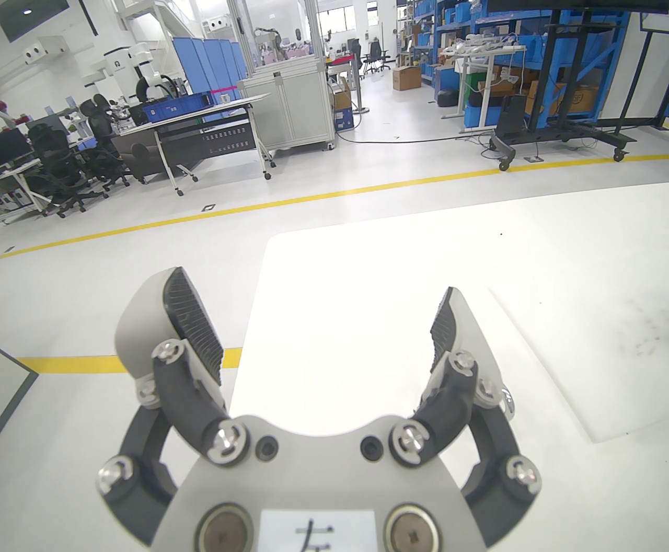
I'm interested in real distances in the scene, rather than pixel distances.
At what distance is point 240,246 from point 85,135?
3686mm

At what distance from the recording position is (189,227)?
2264 mm

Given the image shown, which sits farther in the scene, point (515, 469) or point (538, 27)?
point (538, 27)

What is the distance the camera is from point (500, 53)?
221.2 cm

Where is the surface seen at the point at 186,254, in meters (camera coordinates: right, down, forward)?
(-1.097, -0.165, 1.949)

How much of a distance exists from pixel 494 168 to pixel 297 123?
222.8 centimetres

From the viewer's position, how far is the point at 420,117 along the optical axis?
3409 millimetres

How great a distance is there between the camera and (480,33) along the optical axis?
3099mm

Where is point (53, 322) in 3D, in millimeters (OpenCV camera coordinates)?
(-1945, 333, 1652)

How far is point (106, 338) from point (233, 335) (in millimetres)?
842

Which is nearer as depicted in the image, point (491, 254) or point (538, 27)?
point (491, 254)

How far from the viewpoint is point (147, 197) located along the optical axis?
303.5 cm

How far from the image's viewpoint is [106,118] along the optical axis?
10.138ft

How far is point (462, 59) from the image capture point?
2.863m

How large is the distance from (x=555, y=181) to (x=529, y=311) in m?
2.229

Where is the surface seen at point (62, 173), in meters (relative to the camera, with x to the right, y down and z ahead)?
(-3.541, -1.381, 3.094)

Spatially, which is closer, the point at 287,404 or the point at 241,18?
the point at 287,404

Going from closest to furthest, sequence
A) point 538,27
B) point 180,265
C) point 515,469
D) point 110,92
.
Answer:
point 515,469 → point 180,265 → point 538,27 → point 110,92

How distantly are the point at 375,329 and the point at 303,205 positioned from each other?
78.35 inches

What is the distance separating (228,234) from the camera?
6.712 ft

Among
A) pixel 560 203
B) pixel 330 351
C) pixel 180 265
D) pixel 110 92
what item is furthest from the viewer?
pixel 110 92

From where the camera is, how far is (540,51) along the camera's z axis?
6.522ft

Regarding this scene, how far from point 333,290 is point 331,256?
0.079 metres
